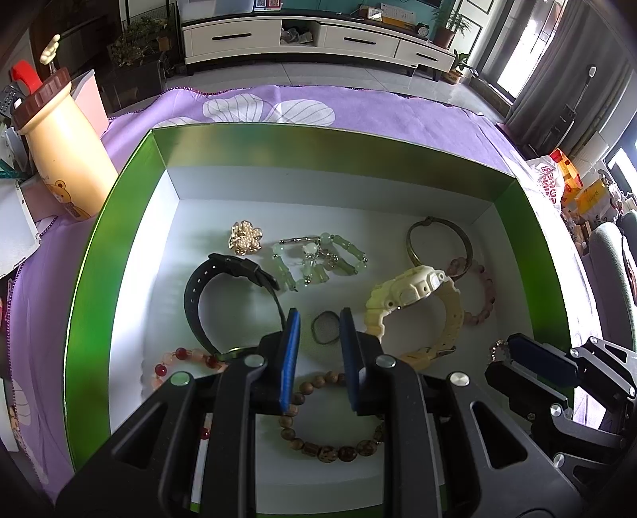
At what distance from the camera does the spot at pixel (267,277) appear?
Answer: About 14.3 cm.
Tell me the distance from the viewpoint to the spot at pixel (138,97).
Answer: About 93.2 cm.
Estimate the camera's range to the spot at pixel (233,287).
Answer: About 15.1 cm.
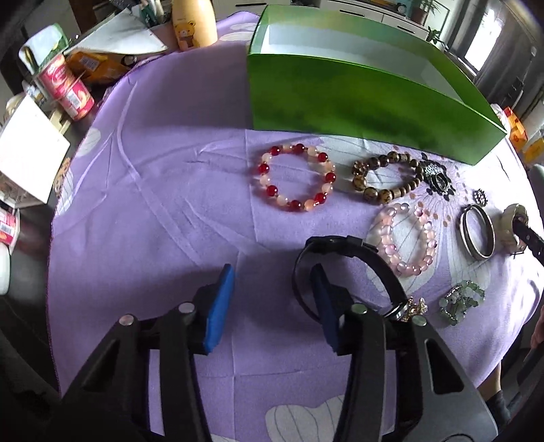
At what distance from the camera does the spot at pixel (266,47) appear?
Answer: About 23.6 cm.
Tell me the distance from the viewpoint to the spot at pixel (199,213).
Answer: About 14.1 cm.
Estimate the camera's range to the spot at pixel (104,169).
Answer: About 15.7 cm.
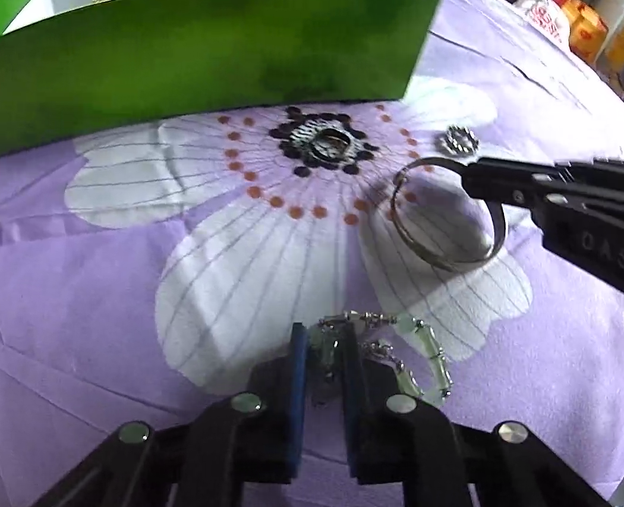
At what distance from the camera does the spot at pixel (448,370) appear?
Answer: About 13.2 cm.
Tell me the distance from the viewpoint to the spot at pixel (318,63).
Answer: About 16.9 cm.
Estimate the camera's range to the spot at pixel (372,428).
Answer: About 7.5 cm.
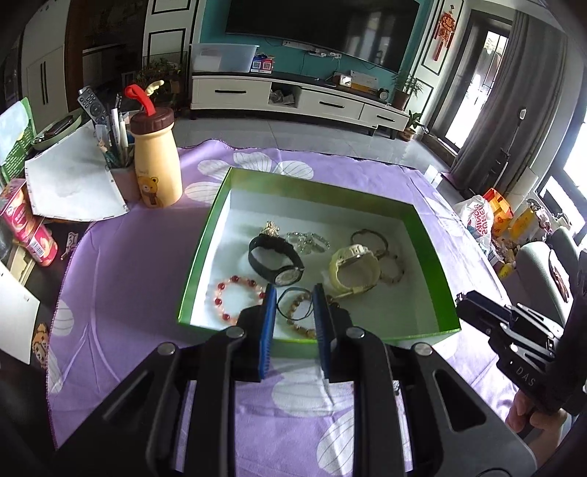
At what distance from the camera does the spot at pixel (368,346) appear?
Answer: About 7.0 cm.
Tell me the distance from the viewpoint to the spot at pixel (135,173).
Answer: About 25.9 cm.
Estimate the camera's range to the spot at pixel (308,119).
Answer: About 181.1 cm.
